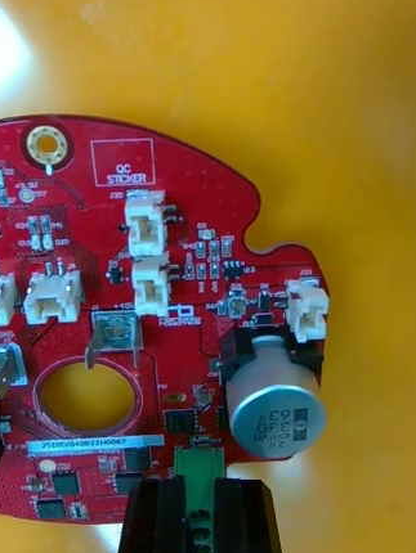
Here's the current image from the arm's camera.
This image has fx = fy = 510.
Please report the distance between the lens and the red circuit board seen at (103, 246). about 89 millimeters
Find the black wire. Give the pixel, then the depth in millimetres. no black wire in this image
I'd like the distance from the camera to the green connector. about 105 millimeters
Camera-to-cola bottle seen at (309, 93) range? not in frame
